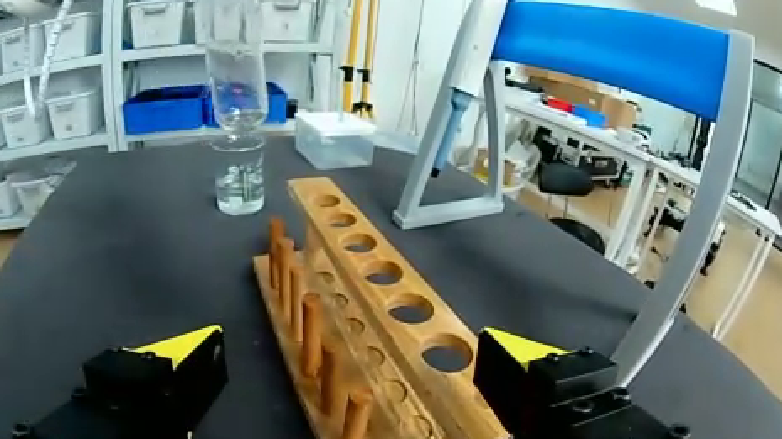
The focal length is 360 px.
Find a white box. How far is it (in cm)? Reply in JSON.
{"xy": [335, 135], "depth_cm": 54.2}
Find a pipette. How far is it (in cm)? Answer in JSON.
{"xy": [463, 69], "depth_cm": 30.3}
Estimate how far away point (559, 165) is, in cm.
138.0
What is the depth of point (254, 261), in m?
0.30
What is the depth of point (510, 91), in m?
2.01
